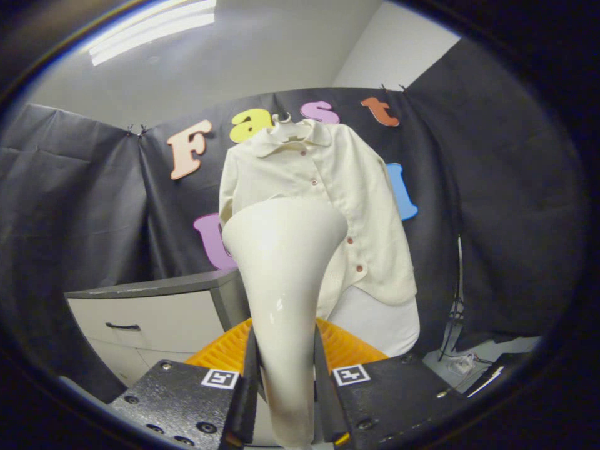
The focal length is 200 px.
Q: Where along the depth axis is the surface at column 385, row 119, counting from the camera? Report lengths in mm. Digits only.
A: 997
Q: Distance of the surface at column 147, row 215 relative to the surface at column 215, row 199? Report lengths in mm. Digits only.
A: 335
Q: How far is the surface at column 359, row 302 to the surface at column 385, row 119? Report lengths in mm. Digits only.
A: 1158
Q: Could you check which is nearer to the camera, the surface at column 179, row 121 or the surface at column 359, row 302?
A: surface at column 359, row 302
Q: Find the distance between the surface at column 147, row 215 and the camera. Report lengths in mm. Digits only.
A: 726
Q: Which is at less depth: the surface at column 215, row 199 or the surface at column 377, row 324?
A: surface at column 377, row 324
